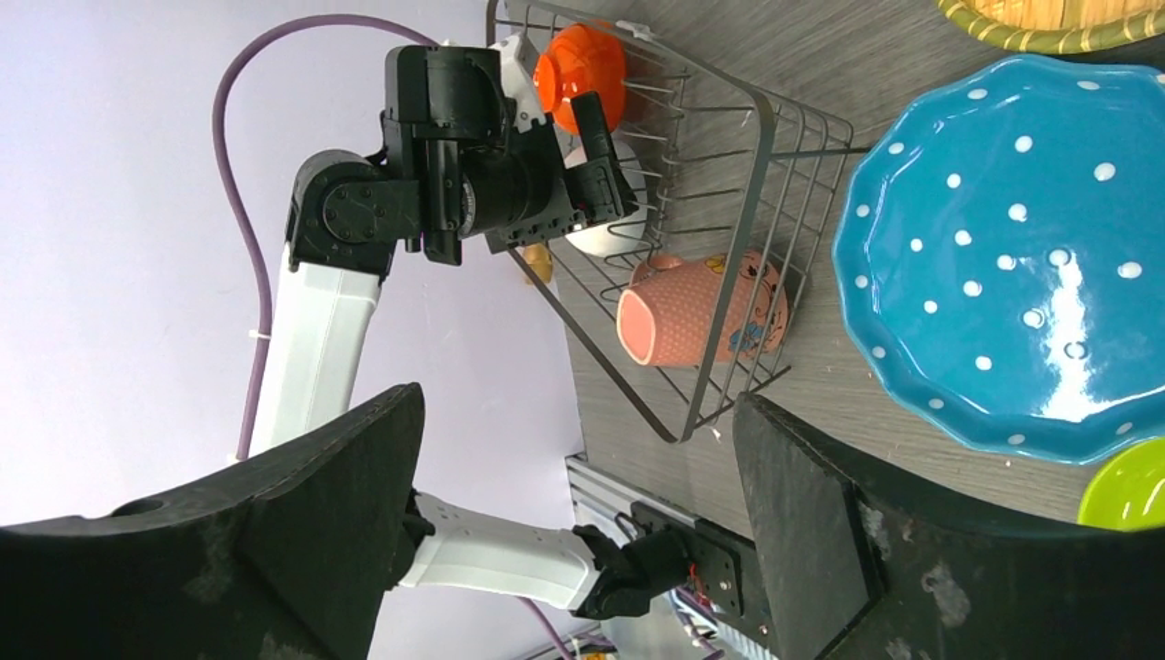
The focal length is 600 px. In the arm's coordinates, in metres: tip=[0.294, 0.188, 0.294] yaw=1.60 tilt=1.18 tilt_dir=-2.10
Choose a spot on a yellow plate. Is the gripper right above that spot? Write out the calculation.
Yellow plate: pixel (1123, 505)
Where the gripper would land: (1129, 276)
Gap right in the picture ≈ 0.027 m
Gap up in the picture ≈ -0.102 m
Picture right, in the arm's axes = (cos(yaw), sin(yaw)) = (cos(1.60), sin(1.60)) = (-0.029, 1.000)
Picture up, in the arm's axes = (-sin(yaw), cos(yaw)) = (-1.000, -0.029)
Move = gap right · picture right + gap up · picture up = 0.027 · (-0.029, 1.000) + (-0.102) · (-1.000, -0.029) = (0.101, 0.030) m
New position = tip + move = (0.294, 0.188) + (0.101, 0.030) = (0.395, 0.218) m
Distance to move = √(0.101² + 0.030²) = 0.105 m
Lined up (within 0.02 m)? 0.105 ≥ 0.02, so no
